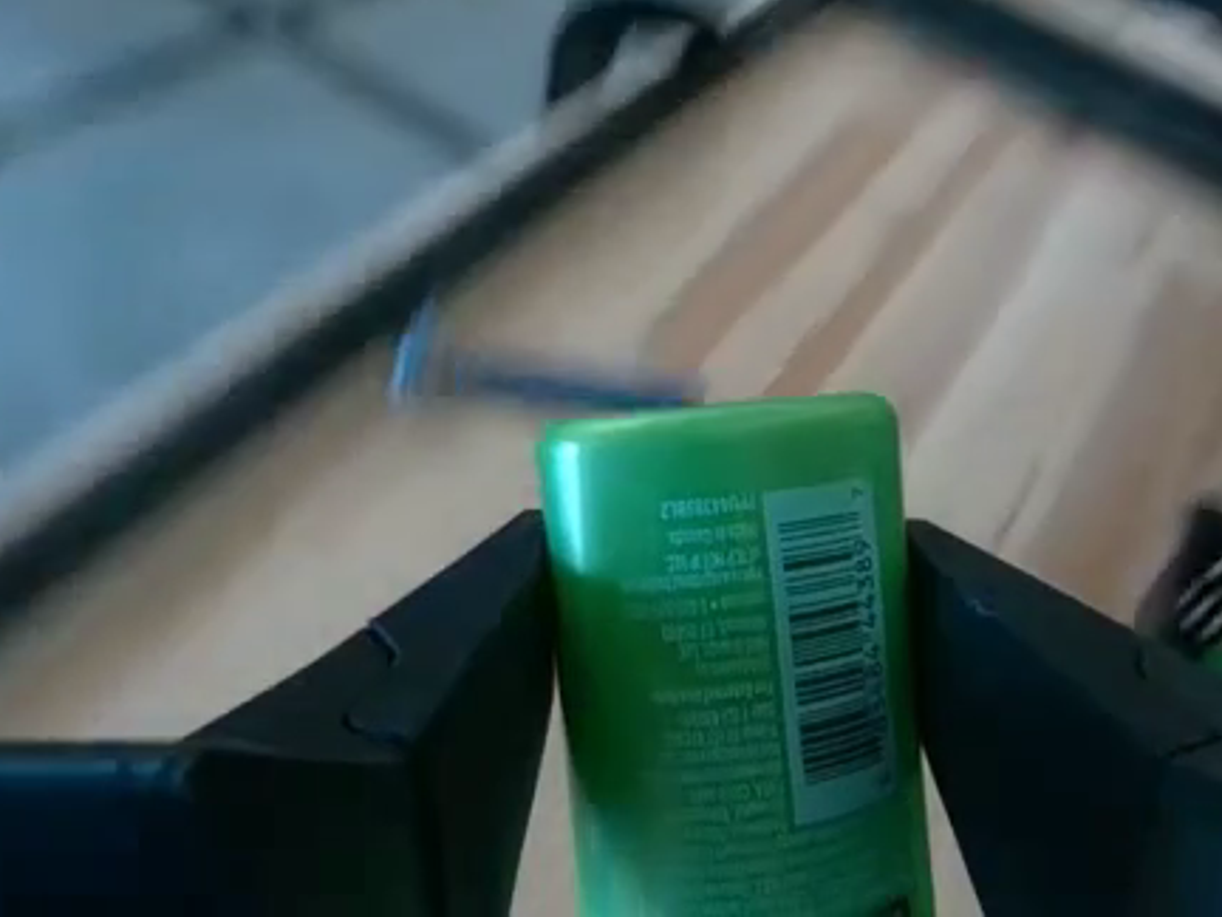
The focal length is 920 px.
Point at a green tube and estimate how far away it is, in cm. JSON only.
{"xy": [728, 641], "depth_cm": 8.1}
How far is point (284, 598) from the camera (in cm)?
28.4
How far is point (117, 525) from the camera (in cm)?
28.0
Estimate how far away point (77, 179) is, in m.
1.552
